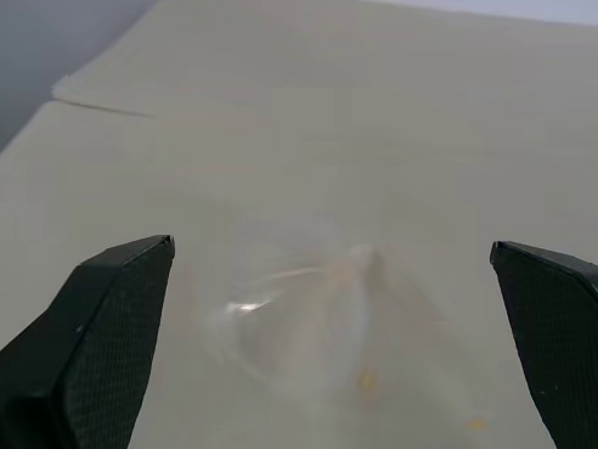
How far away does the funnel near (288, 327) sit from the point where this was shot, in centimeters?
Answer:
18.6 cm
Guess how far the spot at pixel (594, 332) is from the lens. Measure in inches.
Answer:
2.7 in
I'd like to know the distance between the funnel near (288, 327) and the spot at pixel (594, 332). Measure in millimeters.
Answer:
128 mm
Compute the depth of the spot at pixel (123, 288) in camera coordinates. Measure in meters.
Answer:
0.074 m
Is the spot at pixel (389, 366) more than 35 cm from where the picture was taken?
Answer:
no
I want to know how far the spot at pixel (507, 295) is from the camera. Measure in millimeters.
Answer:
99 mm
